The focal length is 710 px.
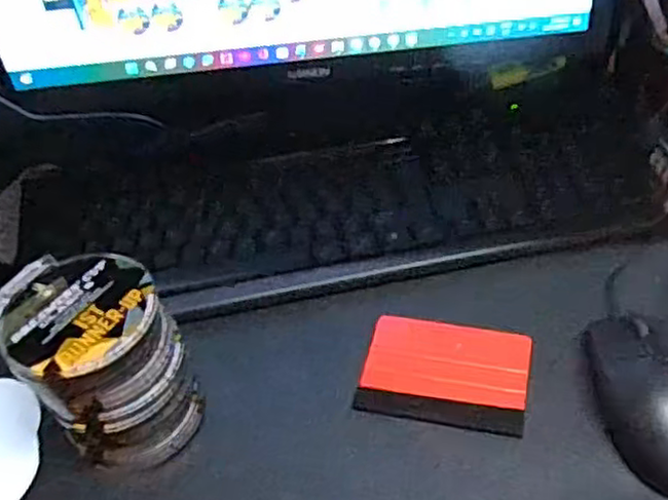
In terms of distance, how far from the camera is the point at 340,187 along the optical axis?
52.8 centimetres

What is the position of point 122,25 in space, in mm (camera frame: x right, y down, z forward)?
(-143, -153, 498)

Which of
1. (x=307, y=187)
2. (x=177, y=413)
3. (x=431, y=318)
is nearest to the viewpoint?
(x=177, y=413)

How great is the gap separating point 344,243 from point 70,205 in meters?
0.21

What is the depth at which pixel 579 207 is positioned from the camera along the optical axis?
50.8cm

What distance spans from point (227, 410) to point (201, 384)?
0.02 metres

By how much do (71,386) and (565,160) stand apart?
1.233ft

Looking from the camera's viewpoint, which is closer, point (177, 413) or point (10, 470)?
point (177, 413)

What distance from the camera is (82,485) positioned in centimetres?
41.2

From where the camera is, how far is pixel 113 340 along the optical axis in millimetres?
347

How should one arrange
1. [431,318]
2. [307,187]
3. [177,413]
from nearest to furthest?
[177,413]
[431,318]
[307,187]

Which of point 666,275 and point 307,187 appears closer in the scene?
point 666,275

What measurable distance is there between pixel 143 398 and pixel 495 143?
1.057ft

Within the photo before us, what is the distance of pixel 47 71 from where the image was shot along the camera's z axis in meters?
0.53

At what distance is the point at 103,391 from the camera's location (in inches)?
14.36

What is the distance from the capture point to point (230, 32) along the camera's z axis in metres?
0.51

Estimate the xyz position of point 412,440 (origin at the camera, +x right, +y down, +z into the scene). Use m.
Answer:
(0.047, 0.113, 0.417)

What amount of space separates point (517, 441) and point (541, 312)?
99 mm

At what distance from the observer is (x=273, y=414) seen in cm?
43.0

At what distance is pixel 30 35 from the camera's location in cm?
50.2

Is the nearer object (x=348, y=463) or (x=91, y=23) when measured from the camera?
(x=348, y=463)

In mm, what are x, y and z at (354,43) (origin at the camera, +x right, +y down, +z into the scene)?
(15, -149, 516)

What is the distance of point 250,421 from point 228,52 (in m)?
0.26
